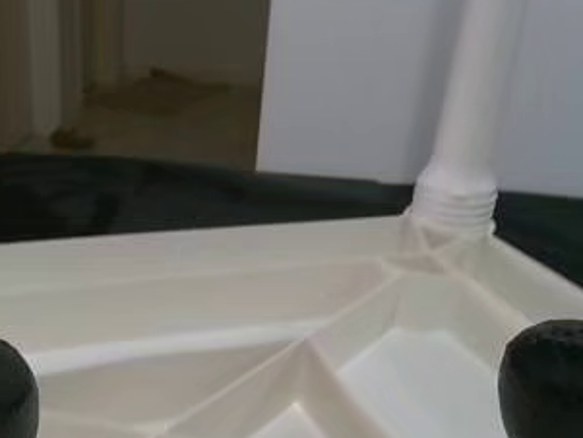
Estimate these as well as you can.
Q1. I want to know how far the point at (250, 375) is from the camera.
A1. 33.0 centimetres

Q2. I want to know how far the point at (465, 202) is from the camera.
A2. 46.3 centimetres

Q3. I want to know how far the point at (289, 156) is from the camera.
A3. 66.6 centimetres

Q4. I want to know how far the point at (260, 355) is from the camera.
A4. 35.8 centimetres

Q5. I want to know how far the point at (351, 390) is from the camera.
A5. 36.1 centimetres

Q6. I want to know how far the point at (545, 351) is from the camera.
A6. 9.5 centimetres

